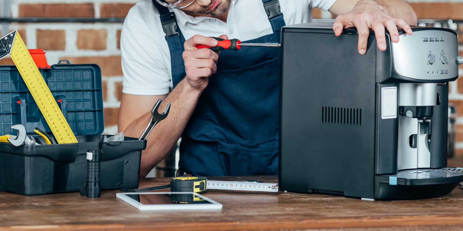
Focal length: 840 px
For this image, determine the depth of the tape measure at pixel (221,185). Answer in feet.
5.4 feet, roughly.
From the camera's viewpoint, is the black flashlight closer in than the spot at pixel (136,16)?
Yes.
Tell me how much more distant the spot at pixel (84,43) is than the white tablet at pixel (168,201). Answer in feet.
About 3.4 feet.
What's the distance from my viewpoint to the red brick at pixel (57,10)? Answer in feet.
Around 8.3 feet.
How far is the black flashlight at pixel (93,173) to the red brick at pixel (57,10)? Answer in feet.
Just about 3.6 feet.
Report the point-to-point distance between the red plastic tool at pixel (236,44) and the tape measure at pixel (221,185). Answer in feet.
1.0 feet or so.
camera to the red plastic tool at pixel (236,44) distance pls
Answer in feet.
Around 5.7 feet.
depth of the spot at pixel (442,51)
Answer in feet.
Somewhere near 5.0 feet.
